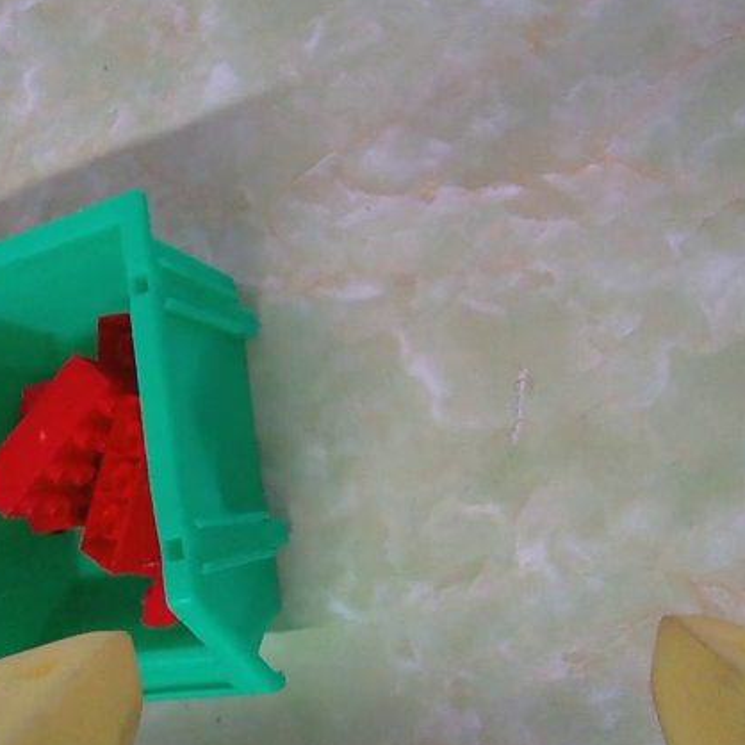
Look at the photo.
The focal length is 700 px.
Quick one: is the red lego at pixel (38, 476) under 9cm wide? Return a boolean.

True

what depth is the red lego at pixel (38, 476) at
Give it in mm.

257mm or so.

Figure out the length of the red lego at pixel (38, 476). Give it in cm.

Probably 6.0cm.

